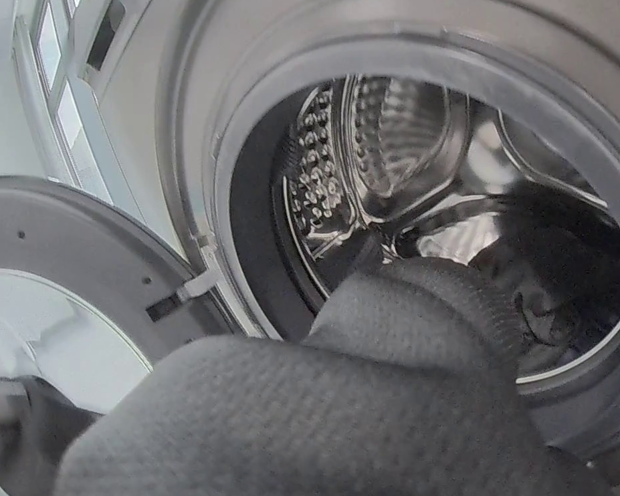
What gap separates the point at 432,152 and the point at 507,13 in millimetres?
350

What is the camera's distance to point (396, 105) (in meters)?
0.437

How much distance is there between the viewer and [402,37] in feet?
0.374

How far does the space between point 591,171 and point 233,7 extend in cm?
19.3

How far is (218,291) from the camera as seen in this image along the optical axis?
13.38 inches

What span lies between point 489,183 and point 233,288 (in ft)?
1.051

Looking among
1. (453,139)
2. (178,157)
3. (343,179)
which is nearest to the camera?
(178,157)

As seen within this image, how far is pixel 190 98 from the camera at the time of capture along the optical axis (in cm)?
23.2

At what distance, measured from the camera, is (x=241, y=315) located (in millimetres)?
344

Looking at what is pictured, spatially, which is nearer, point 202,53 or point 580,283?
point 202,53

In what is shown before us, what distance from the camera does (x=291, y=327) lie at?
1.071ft

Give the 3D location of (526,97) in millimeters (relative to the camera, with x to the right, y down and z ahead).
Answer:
(72, -50, 95)

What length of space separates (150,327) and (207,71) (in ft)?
0.732

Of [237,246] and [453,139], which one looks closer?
[237,246]

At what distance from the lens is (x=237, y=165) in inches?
9.03

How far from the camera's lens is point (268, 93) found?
0.570 ft

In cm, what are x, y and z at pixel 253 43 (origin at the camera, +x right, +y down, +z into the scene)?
(-3.5, -10.9, 17.1)
